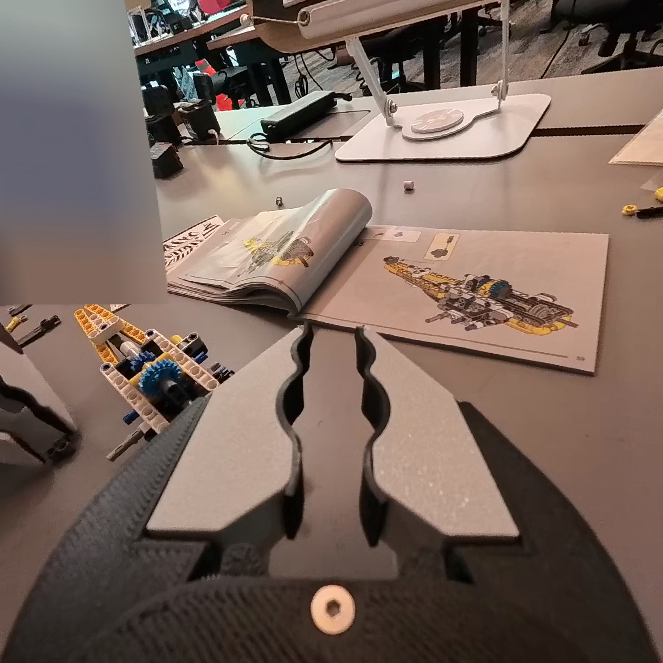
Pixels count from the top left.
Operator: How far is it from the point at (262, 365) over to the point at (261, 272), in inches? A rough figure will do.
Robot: roughly 7in
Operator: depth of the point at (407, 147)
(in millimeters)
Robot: roughly 447mm
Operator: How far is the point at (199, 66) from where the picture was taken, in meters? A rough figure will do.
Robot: roughly 3.65m
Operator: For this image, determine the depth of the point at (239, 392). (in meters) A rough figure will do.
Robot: roughly 0.09m
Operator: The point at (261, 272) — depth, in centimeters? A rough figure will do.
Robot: roughly 28cm
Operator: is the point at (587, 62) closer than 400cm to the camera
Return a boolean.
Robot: true
